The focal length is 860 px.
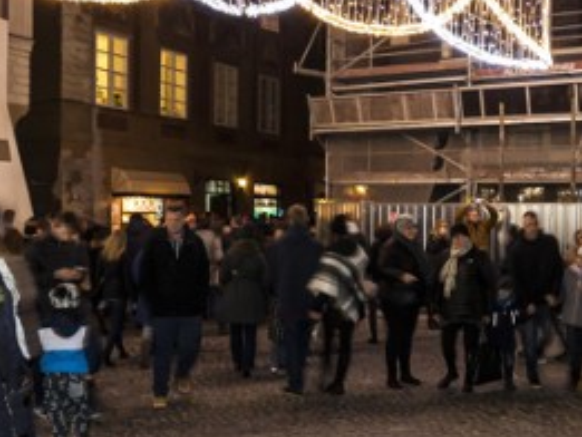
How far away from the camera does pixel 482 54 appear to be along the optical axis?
1513 centimetres

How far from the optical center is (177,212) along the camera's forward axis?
8.18m

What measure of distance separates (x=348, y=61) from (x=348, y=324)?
13.5m

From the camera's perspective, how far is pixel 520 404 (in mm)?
8548

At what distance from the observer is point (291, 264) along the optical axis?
900cm

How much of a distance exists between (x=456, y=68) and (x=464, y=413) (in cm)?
1369

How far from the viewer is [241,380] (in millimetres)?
9730

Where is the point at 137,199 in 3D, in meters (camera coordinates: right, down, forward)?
(-4.29, -0.51, 23.86)

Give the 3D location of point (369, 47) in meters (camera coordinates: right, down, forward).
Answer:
(1.92, -4.21, 21.67)

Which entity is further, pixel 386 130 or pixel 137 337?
pixel 386 130

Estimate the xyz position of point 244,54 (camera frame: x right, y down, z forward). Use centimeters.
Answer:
(-159, -547, 2916)

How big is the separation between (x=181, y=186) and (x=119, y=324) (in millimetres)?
14873

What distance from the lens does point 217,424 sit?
24.8 feet

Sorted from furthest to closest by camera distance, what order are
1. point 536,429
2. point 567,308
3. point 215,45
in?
point 215,45, point 567,308, point 536,429

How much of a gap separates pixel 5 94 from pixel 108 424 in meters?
10.5

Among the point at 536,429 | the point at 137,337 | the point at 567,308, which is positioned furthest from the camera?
the point at 137,337

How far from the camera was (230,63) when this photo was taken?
93.6 ft

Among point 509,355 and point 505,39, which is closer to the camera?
point 509,355

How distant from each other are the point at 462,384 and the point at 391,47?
13.8 m

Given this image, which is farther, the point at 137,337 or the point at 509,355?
the point at 137,337

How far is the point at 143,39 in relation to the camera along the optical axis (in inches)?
960

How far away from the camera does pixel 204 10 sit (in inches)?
1067

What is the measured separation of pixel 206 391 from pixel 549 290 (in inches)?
152
